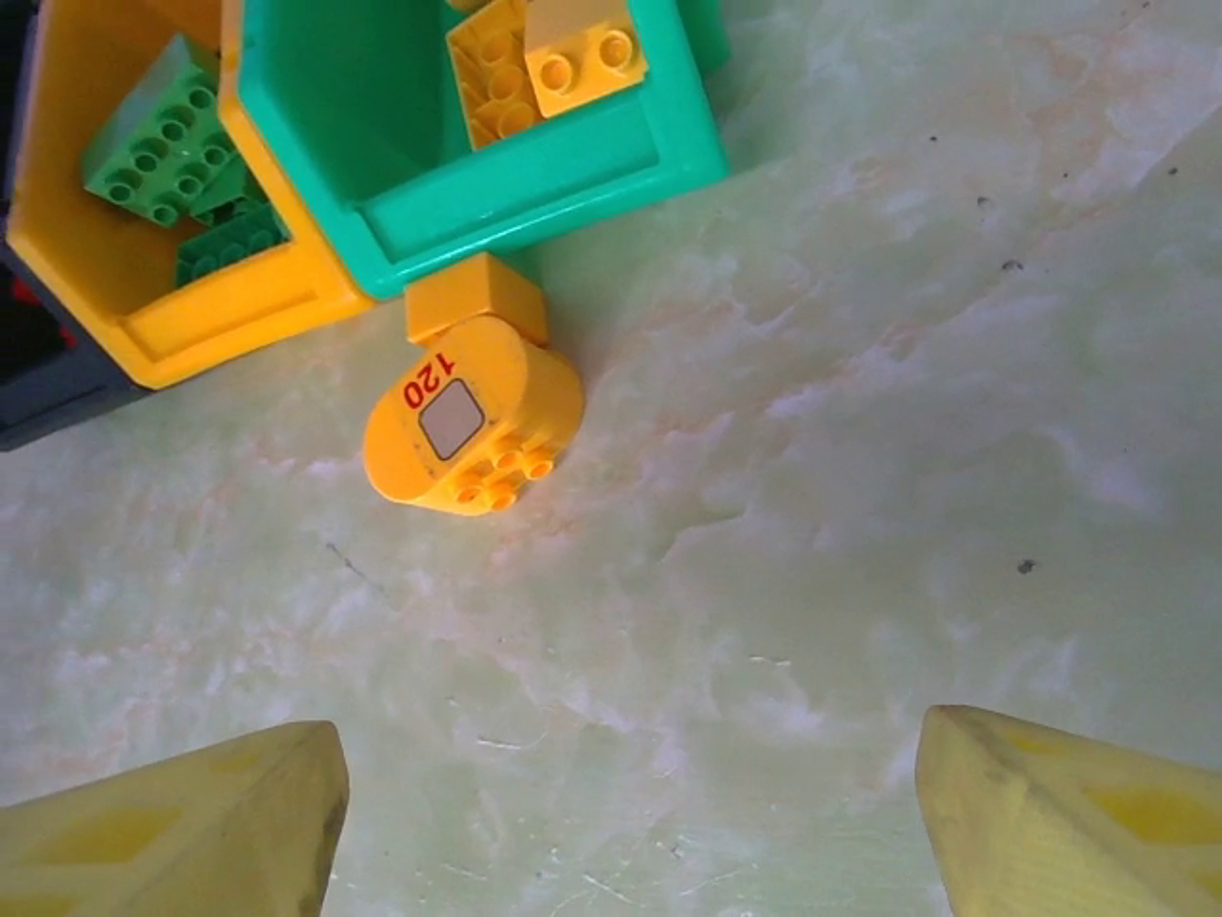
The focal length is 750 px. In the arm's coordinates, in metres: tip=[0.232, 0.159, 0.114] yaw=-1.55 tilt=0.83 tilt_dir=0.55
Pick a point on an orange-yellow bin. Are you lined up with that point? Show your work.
Orange-yellow bin: at (104, 258)
Spot straight below the gripper: (836, 698)
Error right in the image ~ -0.241 m
Error up in the image ~ 0.158 m
Image right, in the arm's axes = (cos(yaw), sin(yaw)) = (cos(-1.55), sin(-1.55)) = (0.021, -1.000)
Image up, in the arm's axes = (-sin(yaw), cos(yaw)) = (1.000, 0.021)
Move = error right * image right + error up * image up = -0.241 * (0.021, -1.000) + 0.158 * (1.000, 0.021) = (0.153, 0.244) m
Goal = tip + move = (0.232, 0.159) + (0.153, 0.244) = (0.385, 0.403) m
Length of the move = sqrt(0.153**2 + 0.244**2) = 0.288 m
Lined up (within 0.02 m)? 0.288 >= 0.02, so no
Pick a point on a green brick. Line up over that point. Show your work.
Green brick: at (163, 148)
Spot straight below the gripper: (836, 698)
Error right in the image ~ -0.205 m
Error up in the image ~ 0.191 m
Image right, in the arm's axes = (cos(yaw), sin(yaw)) = (cos(-1.55), sin(-1.55)) = (0.021, -1.000)
Image up, in the arm's axes = (-sin(yaw), cos(yaw)) = (1.000, 0.021)
Move = error right * image right + error up * image up = -0.205 * (0.021, -1.000) + 0.191 * (1.000, 0.021) = (0.187, 0.209) m
Goal = tip + move = (0.232, 0.159) + (0.187, 0.209) = (0.419, 0.368) m
Length of the move = sqrt(0.187**2 + 0.209**2) = 0.280 m
Lined up already (within 0.02 m)? 0.280 >= 0.02, so no
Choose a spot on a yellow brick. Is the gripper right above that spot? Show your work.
Yellow brick: at (583, 46)
Spot straight below the gripper: (836, 698)
Error right in the image ~ -0.034 m
Error up in the image ~ 0.159 m
Image right, in the arm's axes = (cos(yaw), sin(yaw)) = (cos(-1.55), sin(-1.55)) = (0.021, -1.000)
Image up, in the arm's axes = (-sin(yaw), cos(yaw)) = (1.000, 0.021)
Move = error right * image right + error up * image up = -0.034 * (0.021, -1.000) + 0.159 * (1.000, 0.021) = (0.158, 0.037) m
Goal = tip + move = (0.232, 0.159) + (0.158, 0.037) = (0.390, 0.196) m
Length of the move = sqrt(0.158**2 + 0.037**2) = 0.162 m
Lined up (within 0.02 m)? 0.162 >= 0.02, so no
